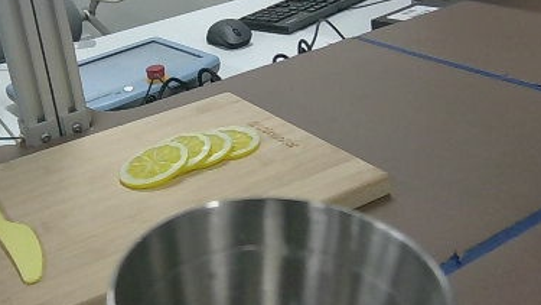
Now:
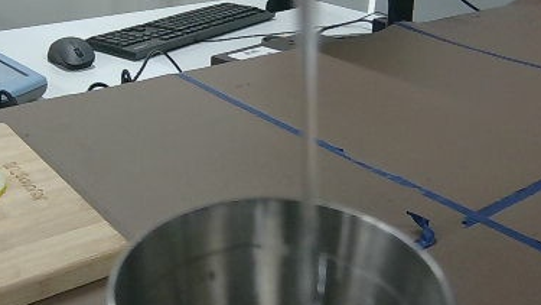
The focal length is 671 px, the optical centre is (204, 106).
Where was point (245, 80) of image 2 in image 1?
[421, 36]
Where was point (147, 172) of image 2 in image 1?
[367, 120]
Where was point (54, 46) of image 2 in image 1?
[212, 30]
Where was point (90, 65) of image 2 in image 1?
[248, 43]
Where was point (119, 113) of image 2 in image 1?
[318, 76]
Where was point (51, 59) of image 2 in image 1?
[211, 42]
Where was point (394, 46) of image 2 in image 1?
out of view
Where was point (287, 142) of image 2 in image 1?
[485, 84]
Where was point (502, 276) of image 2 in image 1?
out of view
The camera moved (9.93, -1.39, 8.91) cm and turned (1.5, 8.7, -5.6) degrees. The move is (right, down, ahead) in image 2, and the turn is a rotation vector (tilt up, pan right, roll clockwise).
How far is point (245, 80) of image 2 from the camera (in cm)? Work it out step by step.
Match in image 1: (421, 36)
Lens distortion: small
With the camera's turn undone = (421, 36) rotated by (-1.5, -8.7, 5.6) degrees = (317, 72)
Shift in x = 317 - 245 = 72 px
Pixels from centre = 317 - 204 = 113 px
Depth = (focal length · move right - pixels from centre · move ahead) / shift = (671 · 9.93 - 113 · 8.91) / 72 = (6663.03 - 1006.83) / 72 = 5656.2 / 72 = 78.6 cm
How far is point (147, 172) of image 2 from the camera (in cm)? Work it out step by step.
Match in image 1: (367, 120)
Lens distortion: small
With the camera's turn undone = (367, 120) rotated by (-1.5, -8.7, 5.6) degrees = (260, 148)
Shift in x = 260 - 147 = 113 px
Pixels from centre = 260 - 204 = 56 px
Depth = (focal length · move right - pixels from centre · move ahead) / shift = (671 · 9.93 - 56 · 8.91) / 113 = (6663.03 - 498.96) / 113 = 6164.07 / 113 = 54.5 cm
